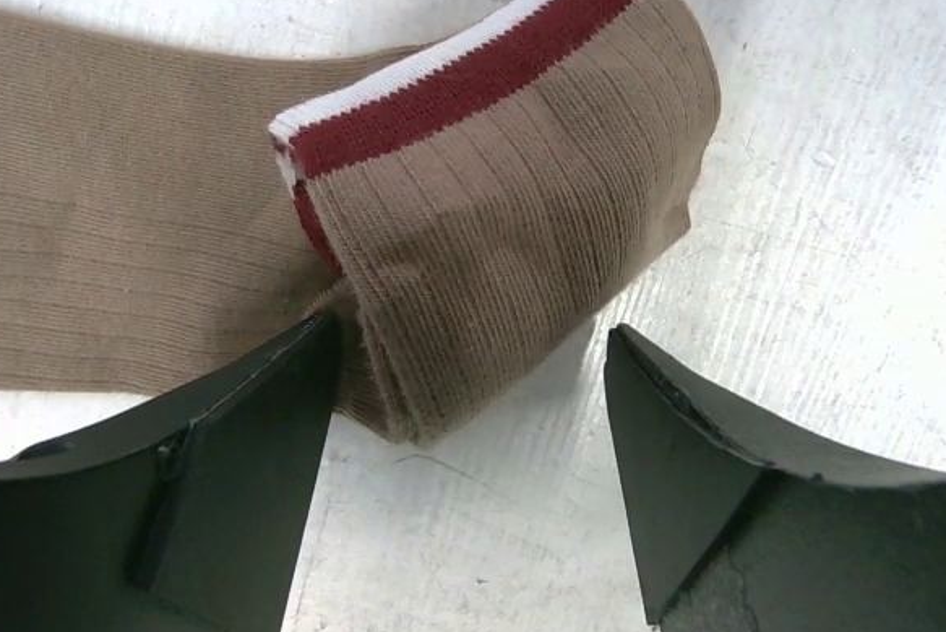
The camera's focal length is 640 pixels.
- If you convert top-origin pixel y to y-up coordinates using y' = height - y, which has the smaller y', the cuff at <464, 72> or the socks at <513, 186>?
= the socks
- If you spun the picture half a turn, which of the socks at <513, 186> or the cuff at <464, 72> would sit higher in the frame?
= the socks
